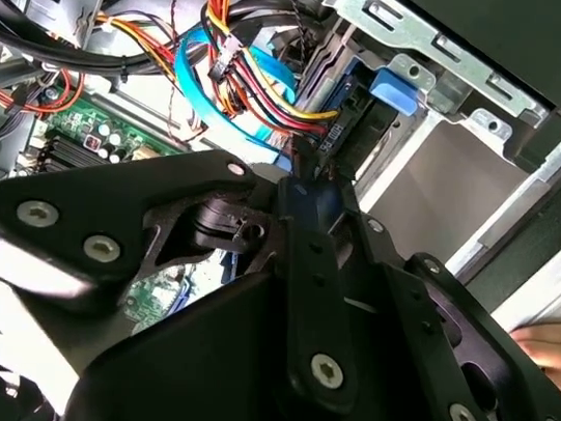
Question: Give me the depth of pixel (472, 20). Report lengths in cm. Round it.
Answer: 12 centimeters

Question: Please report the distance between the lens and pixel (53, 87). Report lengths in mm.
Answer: 288 millimeters

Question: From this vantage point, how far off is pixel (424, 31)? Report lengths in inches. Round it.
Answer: 5 inches

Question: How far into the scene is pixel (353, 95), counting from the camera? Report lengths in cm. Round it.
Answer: 15 centimeters

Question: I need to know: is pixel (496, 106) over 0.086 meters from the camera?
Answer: yes

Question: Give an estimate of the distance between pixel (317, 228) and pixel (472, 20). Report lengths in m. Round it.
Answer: 0.08 meters

